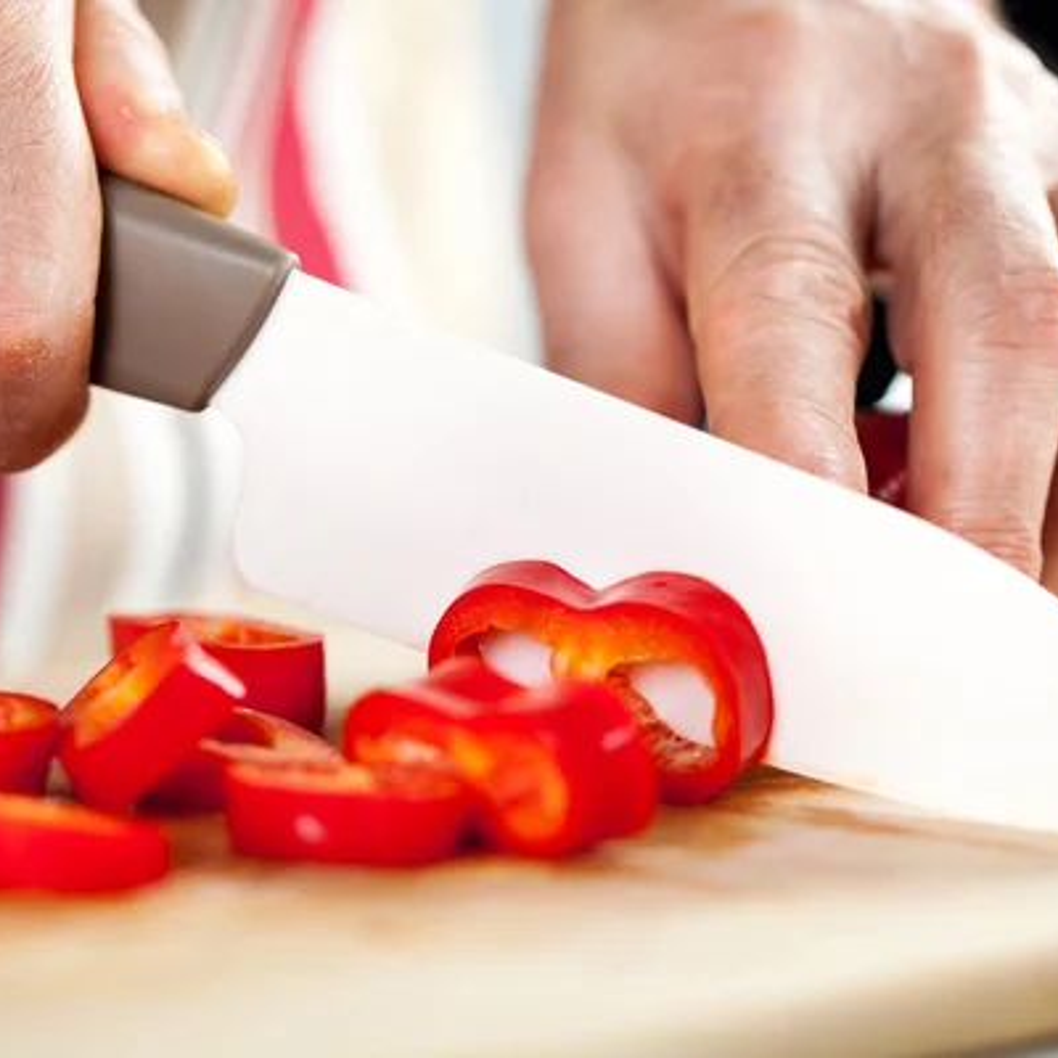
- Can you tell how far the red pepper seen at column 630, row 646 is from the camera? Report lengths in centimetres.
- 37.5 centimetres
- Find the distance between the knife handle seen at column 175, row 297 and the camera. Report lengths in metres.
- 0.396 metres
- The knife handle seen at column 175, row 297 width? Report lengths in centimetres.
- 2.7 centimetres
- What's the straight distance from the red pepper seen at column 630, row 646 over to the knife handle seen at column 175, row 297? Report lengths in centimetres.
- 7.6 centimetres
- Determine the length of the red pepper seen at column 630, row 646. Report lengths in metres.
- 0.040 metres
